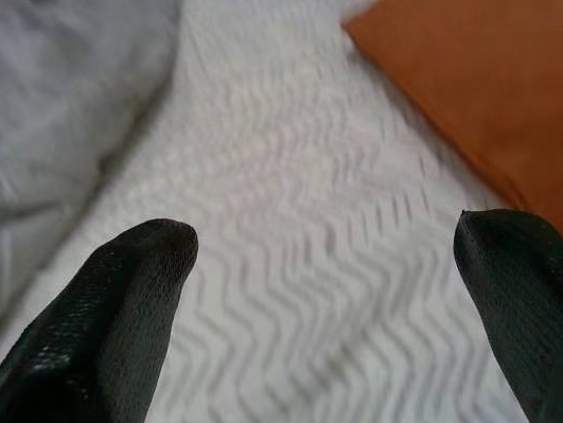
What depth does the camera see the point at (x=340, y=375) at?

I'd estimate 30.9cm.

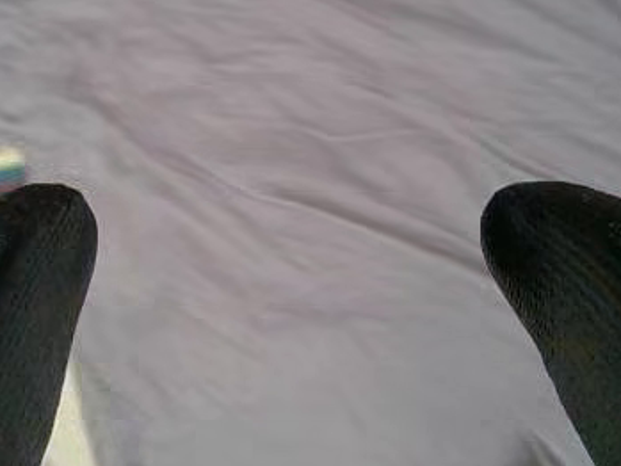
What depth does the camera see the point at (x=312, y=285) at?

I'd estimate 48.1cm.

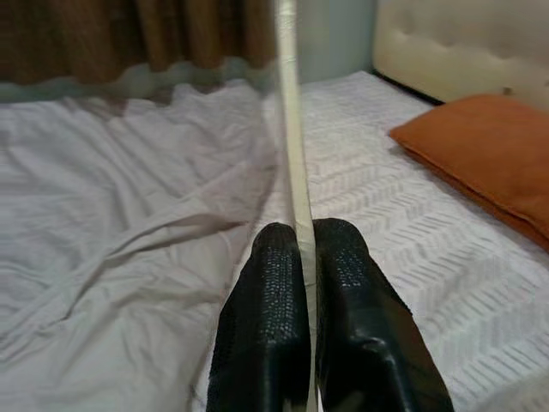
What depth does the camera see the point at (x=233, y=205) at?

I'd estimate 52.8cm.

